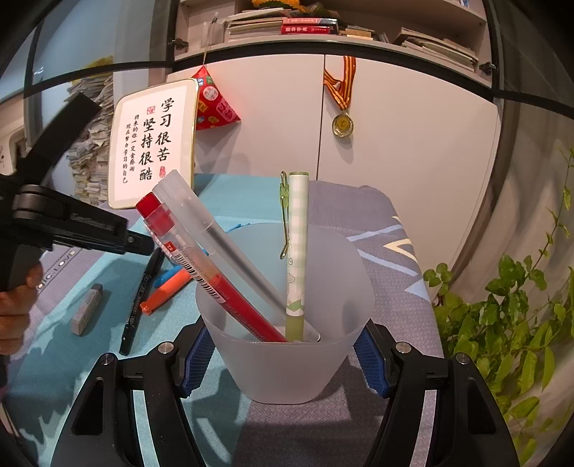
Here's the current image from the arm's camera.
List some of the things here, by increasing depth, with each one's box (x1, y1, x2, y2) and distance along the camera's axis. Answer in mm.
- red pen: [136, 193, 288, 342]; 59 mm
- green white checkered pen: [281, 172, 309, 342]; 105 mm
- orange highlighter: [140, 269, 192, 315]; 180 mm
- black pen: [119, 248, 165, 356]; 216 mm
- red triangular pouch: [192, 65, 240, 130]; 482 mm
- gold medal: [333, 113, 354, 138]; 483 mm

